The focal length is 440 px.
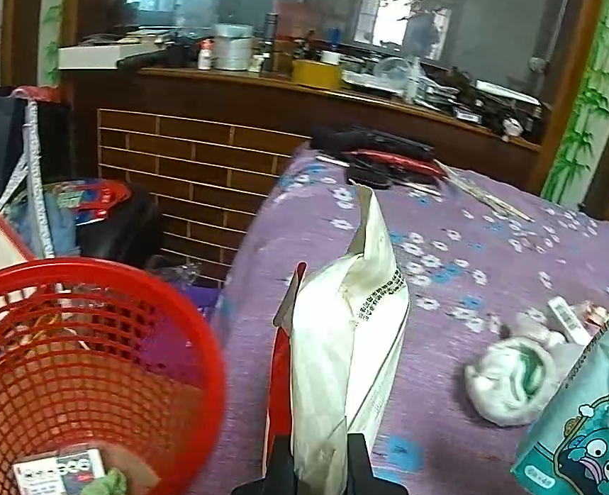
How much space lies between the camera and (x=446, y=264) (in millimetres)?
452

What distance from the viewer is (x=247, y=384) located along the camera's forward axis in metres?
0.26

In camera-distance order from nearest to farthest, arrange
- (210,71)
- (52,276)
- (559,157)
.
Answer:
(52,276) → (210,71) → (559,157)

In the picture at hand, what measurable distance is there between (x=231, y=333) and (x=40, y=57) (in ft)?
4.31

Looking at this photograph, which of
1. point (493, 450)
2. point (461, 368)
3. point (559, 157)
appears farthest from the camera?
point (559, 157)

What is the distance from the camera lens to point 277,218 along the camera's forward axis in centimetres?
48.1

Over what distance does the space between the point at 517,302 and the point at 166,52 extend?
3.069ft

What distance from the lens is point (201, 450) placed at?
0.18 m

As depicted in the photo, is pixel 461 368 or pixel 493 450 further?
pixel 461 368

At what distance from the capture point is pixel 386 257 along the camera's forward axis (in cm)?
14.2

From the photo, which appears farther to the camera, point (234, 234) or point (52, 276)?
point (234, 234)

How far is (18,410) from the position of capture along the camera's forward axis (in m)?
0.27

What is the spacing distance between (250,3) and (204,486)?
1112 millimetres

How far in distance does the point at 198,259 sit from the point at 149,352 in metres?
0.88

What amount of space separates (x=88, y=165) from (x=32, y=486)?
1022mm

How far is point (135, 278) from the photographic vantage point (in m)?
0.28

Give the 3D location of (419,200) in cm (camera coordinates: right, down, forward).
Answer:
(16.3, -7.1, 61.0)

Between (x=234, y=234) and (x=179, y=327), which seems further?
(x=234, y=234)

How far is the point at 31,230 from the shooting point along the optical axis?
0.74m

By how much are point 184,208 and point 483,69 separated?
836 mm

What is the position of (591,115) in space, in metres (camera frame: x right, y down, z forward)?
(0.768, -0.404, 0.973)

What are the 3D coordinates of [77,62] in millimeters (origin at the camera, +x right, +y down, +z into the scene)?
(-558, -492, 919)

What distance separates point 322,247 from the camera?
0.42 meters
